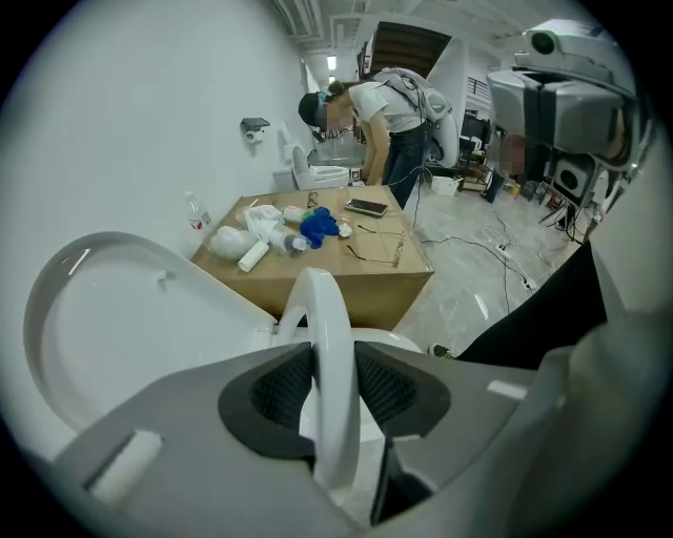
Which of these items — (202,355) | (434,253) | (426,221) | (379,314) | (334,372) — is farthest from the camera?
(426,221)

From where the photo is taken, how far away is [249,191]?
878 mm

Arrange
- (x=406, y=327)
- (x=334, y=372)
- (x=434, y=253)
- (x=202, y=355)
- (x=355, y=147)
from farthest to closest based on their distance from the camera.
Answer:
(x=355, y=147), (x=434, y=253), (x=406, y=327), (x=202, y=355), (x=334, y=372)

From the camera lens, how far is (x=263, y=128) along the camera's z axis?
946mm

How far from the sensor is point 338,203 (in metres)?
0.65

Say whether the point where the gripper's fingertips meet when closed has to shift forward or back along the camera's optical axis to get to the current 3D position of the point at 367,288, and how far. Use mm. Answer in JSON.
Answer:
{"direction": "forward", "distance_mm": 308}

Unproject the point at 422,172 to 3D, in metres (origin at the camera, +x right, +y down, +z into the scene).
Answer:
(0.617, -0.642, 0.907)

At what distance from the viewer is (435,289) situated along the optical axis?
1064mm

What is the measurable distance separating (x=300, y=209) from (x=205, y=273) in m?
0.38

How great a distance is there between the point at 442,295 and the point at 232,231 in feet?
4.26

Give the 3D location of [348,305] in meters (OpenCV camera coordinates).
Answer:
(0.051, 0.122, 0.481)

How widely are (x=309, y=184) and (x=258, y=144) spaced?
1.608ft

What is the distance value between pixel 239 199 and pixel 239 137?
395 mm

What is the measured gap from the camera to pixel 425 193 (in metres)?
2.11

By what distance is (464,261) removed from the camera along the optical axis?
4.014 feet

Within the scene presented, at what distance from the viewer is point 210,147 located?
51.7 centimetres

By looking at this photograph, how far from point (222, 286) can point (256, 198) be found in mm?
636

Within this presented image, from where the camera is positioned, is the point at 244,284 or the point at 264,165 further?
the point at 264,165

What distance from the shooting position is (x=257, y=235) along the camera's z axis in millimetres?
472

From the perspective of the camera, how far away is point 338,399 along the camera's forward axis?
7.9 cm

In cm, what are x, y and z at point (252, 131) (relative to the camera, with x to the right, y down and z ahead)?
(-49.3, -84.0, 74.7)

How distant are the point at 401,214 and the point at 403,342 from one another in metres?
0.44

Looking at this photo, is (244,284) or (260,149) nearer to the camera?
(244,284)

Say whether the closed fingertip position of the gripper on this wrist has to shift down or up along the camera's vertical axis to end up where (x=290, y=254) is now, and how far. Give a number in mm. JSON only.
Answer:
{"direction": "up", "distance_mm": 87}

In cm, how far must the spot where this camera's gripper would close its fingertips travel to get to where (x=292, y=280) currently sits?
30.6

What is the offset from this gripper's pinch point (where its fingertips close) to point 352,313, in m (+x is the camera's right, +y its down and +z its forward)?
(0.062, 0.107, 0.410)

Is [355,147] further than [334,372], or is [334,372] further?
[355,147]
